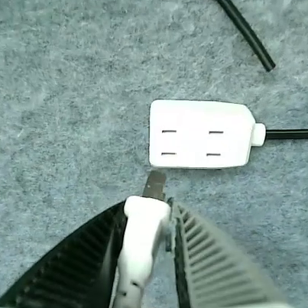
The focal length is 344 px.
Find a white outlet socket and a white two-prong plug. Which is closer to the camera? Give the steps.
White outlet socket: pixel (202, 134), depth ~ 16.4 cm
White two-prong plug: pixel (141, 237), depth ~ 11.7 cm
Comparison: 11.7 < 16.4
Closer to the camera: white two-prong plug
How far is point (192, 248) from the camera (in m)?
0.102
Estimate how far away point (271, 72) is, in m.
0.168
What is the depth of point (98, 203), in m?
0.213
